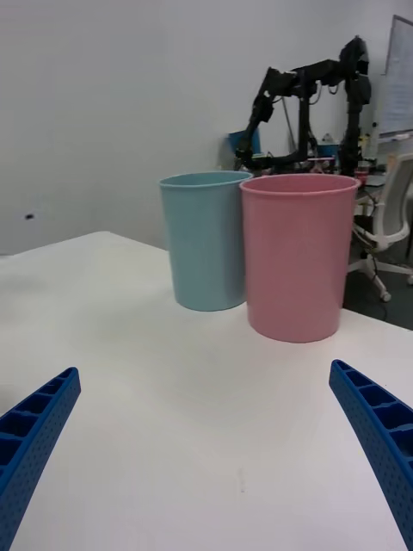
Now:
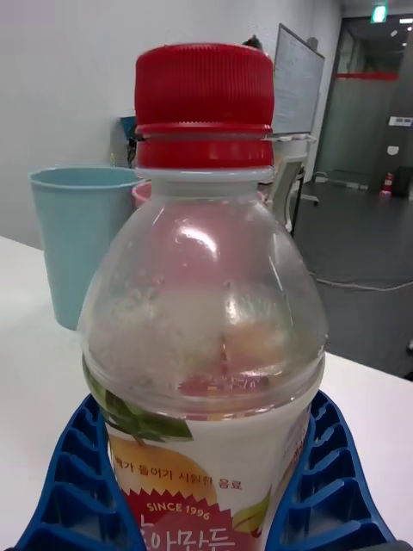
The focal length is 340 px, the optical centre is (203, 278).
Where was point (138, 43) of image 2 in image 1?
[243, 64]
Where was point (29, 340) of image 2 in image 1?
[156, 315]
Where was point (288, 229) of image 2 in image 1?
[403, 234]
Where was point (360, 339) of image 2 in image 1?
out of view
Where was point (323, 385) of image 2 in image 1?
out of view
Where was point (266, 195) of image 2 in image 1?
[377, 197]
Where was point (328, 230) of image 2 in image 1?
out of view
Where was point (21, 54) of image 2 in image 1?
[146, 92]
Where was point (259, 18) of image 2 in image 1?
[369, 14]
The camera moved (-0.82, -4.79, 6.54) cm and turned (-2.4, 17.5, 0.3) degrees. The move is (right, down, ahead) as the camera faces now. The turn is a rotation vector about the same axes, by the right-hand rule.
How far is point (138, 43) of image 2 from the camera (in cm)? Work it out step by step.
Same point in image 1: (243, 64)
Lens distortion: too large to triangulate
Estimated depth ~ 194.7 cm
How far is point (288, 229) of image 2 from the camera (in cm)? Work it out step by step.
Same point in image 1: (403, 234)
Lens distortion: small
Without the rotation = (403, 234) rotated by (2.4, -17.5, -0.3) degrees = (282, 225)
Parallax in x = 282 - 288 = -6 px, too small to triangulate
Estimated depth ~ 253.8 cm
